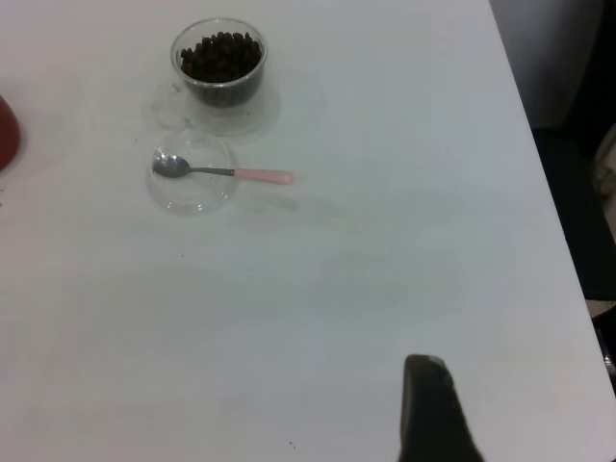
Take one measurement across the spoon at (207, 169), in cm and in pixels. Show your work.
Actual size ≈ 13.7 cm
Edge pixels: (153, 164), (292, 177)
Size in the image = √((292 - 153)² + (177 - 164)²) = 140 px
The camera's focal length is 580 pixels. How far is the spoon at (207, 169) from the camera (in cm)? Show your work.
Distance from the camera = focal length × actual size / size in the image = 580 × 13.7 / 140 = 56.8 cm
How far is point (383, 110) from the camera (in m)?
0.600
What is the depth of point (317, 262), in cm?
51.6
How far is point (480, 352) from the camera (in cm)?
47.3
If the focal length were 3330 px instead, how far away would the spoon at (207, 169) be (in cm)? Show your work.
Distance from the camera = focal length × actual size / size in the image = 3330 × 13.7 / 140 = 325.9 cm
